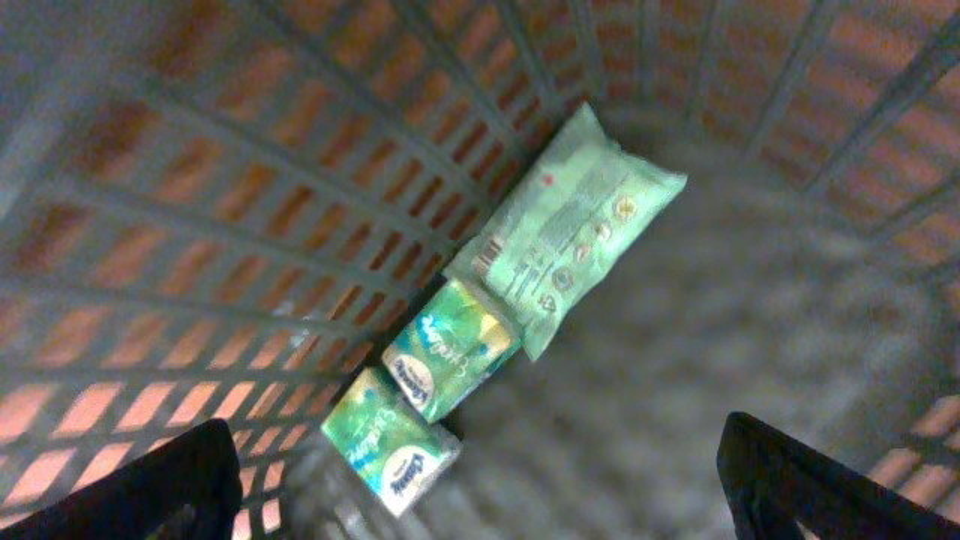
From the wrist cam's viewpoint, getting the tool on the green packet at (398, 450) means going down.
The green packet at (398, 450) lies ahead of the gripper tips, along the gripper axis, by 14.0 cm.
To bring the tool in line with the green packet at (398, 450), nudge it left.
